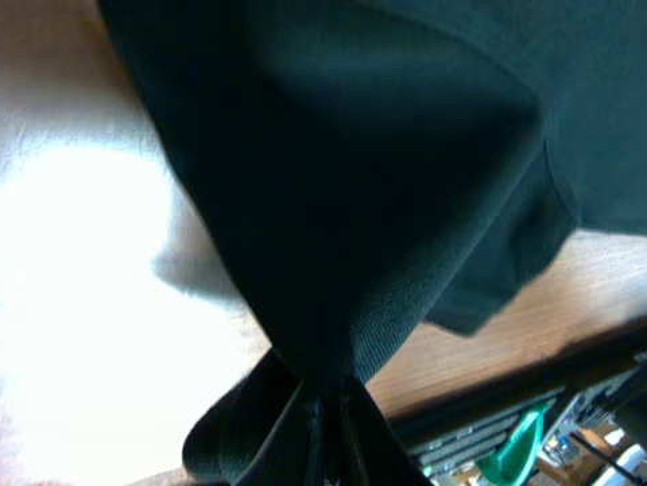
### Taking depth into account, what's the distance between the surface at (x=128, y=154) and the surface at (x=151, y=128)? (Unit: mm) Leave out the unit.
8

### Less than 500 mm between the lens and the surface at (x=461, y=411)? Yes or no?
yes

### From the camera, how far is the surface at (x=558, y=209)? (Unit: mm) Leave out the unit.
204

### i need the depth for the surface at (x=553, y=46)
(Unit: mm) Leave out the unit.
147

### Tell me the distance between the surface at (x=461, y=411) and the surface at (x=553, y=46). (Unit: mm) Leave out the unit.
213

